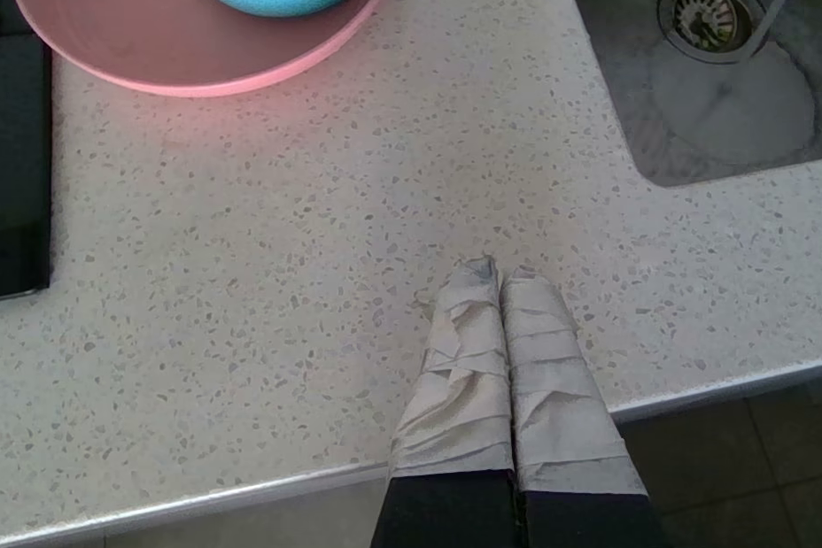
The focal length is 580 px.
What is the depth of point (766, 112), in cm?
30.7
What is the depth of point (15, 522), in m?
0.244
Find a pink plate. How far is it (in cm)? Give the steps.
Pixel: (146, 30)
Endpoints: (42, 37), (350, 37)
Size in the image = 350 − 42 = 308 px
Real size ≈ 14.8 cm
Depth = focal length × real size / size in the image = 580 × 14.8 / 308 = 27.9 cm
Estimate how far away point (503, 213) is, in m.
0.286
